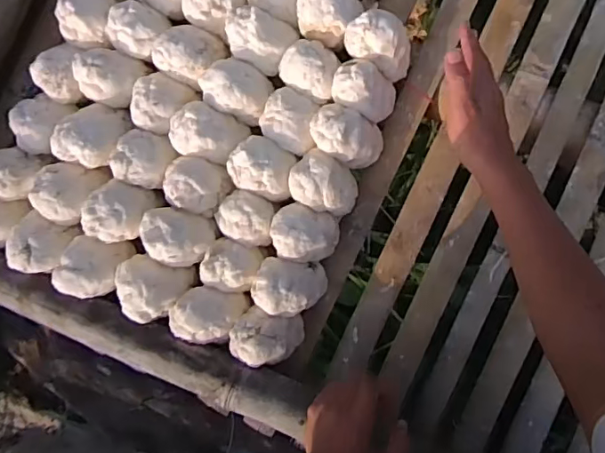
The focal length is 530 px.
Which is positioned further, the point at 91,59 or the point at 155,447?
the point at 155,447

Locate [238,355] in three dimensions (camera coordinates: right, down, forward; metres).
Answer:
(-0.073, 0.149, 0.612)

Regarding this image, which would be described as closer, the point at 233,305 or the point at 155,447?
the point at 233,305

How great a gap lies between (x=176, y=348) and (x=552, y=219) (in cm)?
42.5

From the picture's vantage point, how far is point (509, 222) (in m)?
0.509

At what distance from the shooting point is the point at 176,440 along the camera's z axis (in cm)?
135.4

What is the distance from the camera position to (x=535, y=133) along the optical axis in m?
0.669

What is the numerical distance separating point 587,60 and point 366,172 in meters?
0.316

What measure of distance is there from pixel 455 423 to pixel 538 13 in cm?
53.2

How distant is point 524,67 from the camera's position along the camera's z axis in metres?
0.670

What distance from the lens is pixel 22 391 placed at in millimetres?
1399

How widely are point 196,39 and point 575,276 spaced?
486 mm

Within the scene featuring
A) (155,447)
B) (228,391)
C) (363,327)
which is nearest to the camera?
(228,391)

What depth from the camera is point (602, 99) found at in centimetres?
66.0

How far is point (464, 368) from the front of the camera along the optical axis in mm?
654

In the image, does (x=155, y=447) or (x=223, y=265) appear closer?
(x=223, y=265)

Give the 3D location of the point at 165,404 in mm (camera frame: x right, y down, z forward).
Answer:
(-353, 462, 1375)

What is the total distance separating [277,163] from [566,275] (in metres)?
0.329

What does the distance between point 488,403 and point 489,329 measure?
0.300ft

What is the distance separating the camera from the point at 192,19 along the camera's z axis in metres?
0.652

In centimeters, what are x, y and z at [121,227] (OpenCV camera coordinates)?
(-21.3, 0.2, 62.6)

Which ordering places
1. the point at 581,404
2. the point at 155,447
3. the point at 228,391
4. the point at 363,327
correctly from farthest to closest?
the point at 155,447
the point at 363,327
the point at 228,391
the point at 581,404

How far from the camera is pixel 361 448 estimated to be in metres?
0.517
